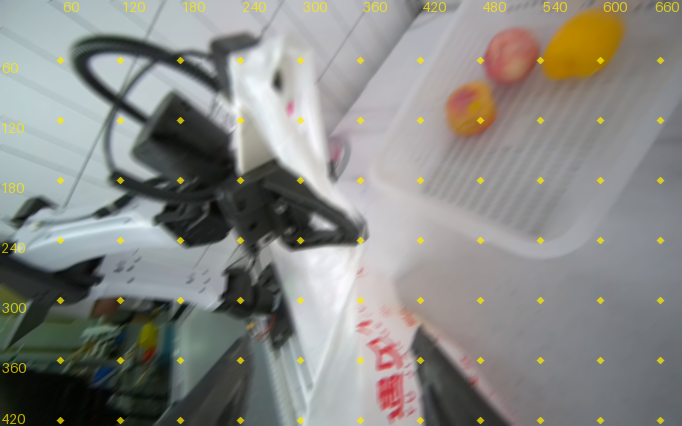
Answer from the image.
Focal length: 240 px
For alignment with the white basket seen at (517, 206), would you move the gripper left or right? right
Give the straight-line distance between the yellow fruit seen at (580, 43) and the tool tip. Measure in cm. 43.9
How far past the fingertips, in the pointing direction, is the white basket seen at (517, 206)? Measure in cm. 23.5
